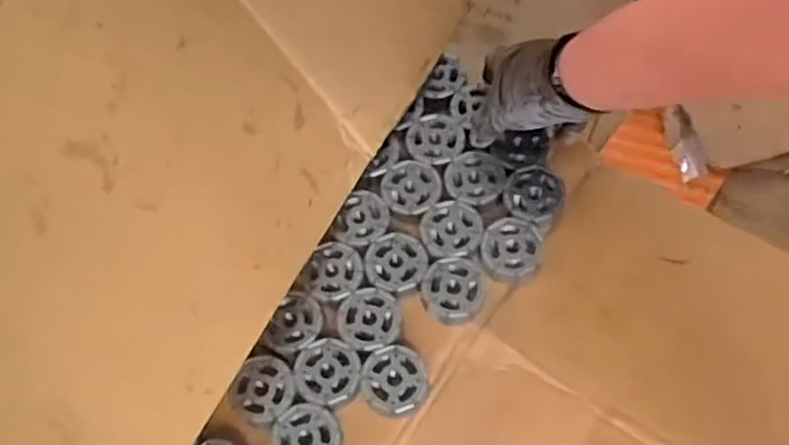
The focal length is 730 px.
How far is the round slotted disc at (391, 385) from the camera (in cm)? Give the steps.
Edges: (393, 344), (393, 417)
Real size ≈ 5.7 cm
Size in the image = 417 − 344 = 73 px
Distance from the camera = focal length × real size ÷ size in the image = 730 × 5.7 ÷ 73 = 57.0 cm
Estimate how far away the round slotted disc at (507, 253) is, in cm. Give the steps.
Edges: (511, 217), (511, 282)
Real size ≈ 5.5 cm
Size in the image = 282 − 217 = 65 px
Distance from the camera = focal length × real size ÷ size in the image = 730 × 5.5 ÷ 65 = 61.8 cm
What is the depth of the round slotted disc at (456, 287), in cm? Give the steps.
Edges: (452, 257), (452, 324)
Real size ≈ 5.5 cm
Size in the image = 324 − 257 = 67 px
Distance from the camera = focal length × real size ÷ size in the image = 730 × 5.5 ÷ 67 = 59.9 cm
